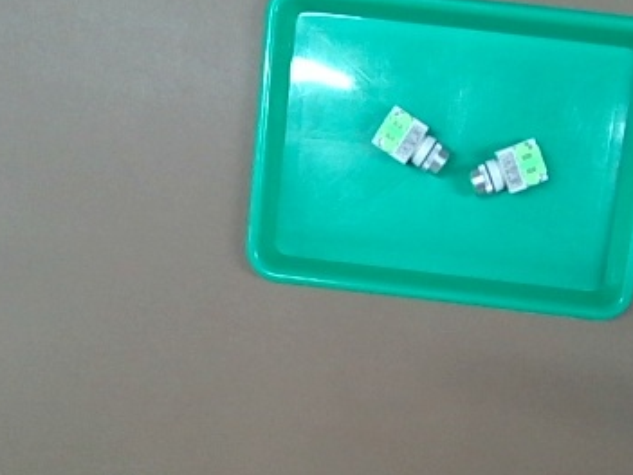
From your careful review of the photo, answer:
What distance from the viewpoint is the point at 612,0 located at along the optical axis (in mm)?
571

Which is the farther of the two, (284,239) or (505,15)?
(284,239)

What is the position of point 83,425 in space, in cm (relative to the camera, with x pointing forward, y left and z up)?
(68.4, 22.0, -17.9)

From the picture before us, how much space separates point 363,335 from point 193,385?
16.7cm

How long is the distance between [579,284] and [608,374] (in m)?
0.090

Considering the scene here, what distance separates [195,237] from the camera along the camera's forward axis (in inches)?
25.46

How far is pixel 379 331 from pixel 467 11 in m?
0.287

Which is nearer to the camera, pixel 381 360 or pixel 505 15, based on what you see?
pixel 505 15

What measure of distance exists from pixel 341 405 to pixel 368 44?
1.068 feet

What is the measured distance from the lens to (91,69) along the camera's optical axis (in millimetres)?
640

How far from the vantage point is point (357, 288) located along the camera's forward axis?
2.000 feet

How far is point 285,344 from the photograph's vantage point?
64.8 cm

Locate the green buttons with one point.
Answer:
(408, 139)

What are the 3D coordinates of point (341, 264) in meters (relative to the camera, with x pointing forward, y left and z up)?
(0.627, -0.024, -0.025)

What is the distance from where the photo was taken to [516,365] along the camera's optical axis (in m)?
0.621

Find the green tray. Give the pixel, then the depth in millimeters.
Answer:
[330,183], 624 millimeters

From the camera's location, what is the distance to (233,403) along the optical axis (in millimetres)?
662

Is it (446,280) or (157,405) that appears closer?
(446,280)

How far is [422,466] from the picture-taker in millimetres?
645
